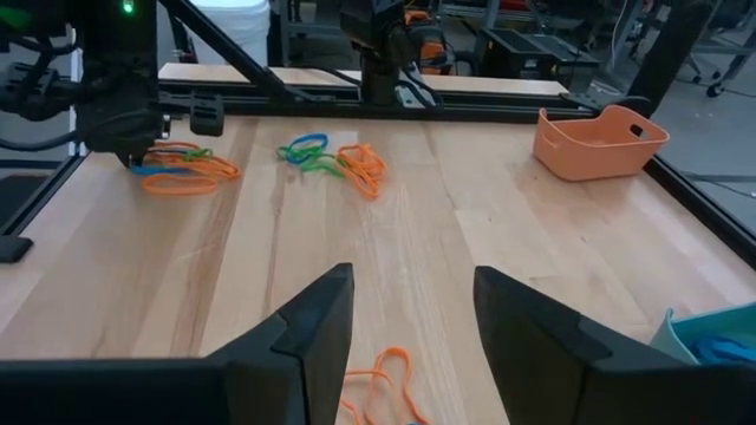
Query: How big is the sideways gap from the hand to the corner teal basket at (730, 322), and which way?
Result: right: 27.9 cm
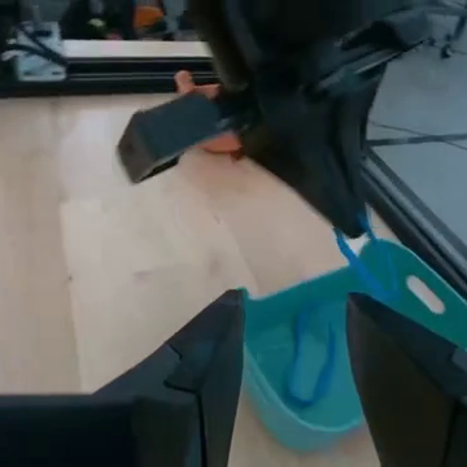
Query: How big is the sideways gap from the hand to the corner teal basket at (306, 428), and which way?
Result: right: 1.3 cm
